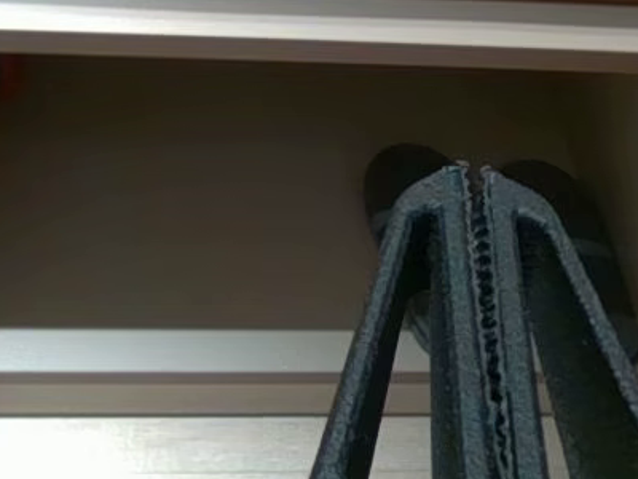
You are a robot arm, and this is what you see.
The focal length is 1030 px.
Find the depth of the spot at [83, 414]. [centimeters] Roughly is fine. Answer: 97
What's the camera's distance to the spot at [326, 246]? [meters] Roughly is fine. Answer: 1.06
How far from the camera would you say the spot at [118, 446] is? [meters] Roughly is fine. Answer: 0.95
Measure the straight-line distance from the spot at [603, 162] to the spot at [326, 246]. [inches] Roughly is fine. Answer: 12
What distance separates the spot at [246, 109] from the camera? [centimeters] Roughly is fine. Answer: 119
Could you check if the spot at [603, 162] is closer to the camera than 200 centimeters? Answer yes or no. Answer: Yes.
